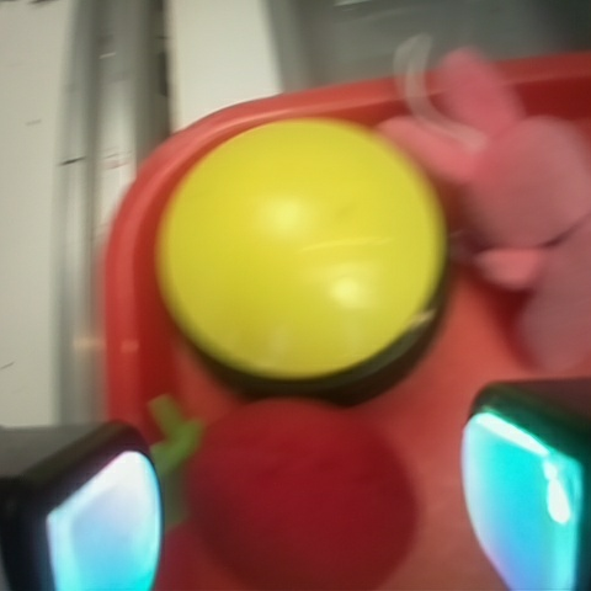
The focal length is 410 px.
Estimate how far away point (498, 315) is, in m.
0.119
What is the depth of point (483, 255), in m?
0.108
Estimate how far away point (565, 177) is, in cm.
9.5
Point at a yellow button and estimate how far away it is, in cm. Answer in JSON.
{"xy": [301, 240], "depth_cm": 9.5}
